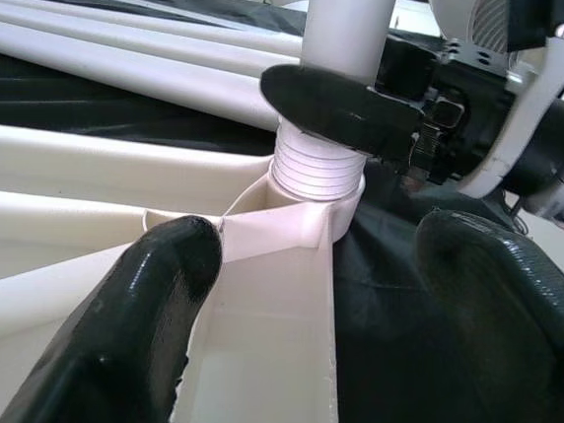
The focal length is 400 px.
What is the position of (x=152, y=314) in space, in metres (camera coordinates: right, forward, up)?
(-0.020, 0.062, -0.016)

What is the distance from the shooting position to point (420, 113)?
15.6 centimetres

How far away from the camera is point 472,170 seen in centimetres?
16.4

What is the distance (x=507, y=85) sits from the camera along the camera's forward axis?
15.0cm

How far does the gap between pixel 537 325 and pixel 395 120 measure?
0.358 feet

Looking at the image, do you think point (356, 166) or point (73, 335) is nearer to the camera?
point (73, 335)

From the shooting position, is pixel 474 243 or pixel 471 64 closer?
pixel 474 243

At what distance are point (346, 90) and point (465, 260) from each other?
0.098 m

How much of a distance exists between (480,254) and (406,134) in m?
0.092

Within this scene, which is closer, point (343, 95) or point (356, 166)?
point (343, 95)

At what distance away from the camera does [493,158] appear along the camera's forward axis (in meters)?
0.156

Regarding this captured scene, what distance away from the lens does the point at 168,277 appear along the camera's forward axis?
0.070 meters

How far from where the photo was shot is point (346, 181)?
8.75 inches

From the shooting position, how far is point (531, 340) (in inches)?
2.38

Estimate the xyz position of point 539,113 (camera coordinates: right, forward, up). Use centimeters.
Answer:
(9.4, 14.5, 3.6)

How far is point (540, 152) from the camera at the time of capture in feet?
0.513

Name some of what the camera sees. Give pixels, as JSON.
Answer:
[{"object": "corner socket", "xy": [345, 211]}]

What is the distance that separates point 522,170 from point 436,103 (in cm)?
4.5
